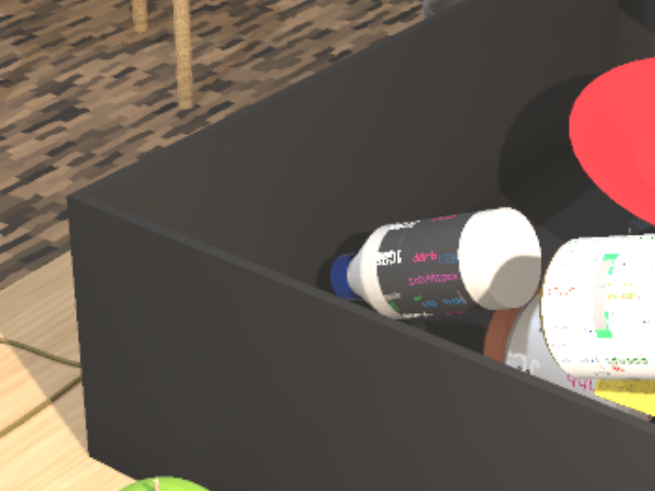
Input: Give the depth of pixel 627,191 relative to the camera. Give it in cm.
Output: 99.2
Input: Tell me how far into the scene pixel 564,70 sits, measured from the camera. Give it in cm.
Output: 127.8
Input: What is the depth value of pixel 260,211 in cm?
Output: 101.8
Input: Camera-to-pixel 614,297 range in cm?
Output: 80.4
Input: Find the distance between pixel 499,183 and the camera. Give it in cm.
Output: 125.0
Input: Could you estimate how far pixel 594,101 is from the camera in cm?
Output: 105.7
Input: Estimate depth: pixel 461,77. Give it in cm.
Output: 115.8
